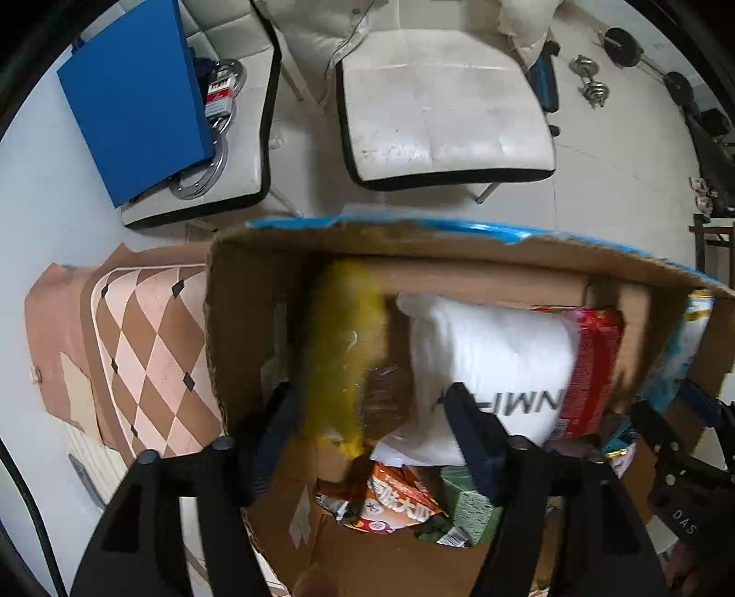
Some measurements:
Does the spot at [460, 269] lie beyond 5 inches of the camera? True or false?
True
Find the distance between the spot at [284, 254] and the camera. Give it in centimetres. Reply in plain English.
In this image, the depth of the spot at [284, 254] is roughly 12.3 centimetres.
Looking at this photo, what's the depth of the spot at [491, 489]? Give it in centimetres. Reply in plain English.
The range from the camera to the spot at [491, 489] is 6.2 centimetres.
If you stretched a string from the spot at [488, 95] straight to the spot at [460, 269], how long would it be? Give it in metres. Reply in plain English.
The 3D distance between the spot at [488, 95] and the spot at [460, 269] comes to 0.447 metres.
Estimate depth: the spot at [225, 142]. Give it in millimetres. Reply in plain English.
The estimated depth of the spot at [225, 142] from the camera is 436 millimetres.
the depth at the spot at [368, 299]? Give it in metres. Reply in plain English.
From where the picture was taken, the spot at [368, 299] is about 0.164 metres away.
